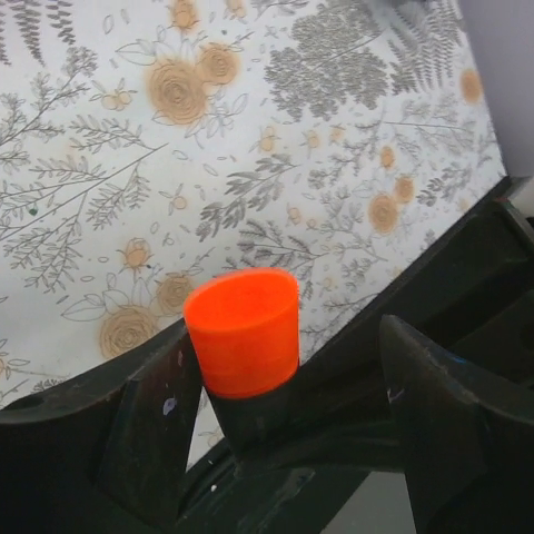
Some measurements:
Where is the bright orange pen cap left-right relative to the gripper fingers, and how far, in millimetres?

left by 11 millimetres

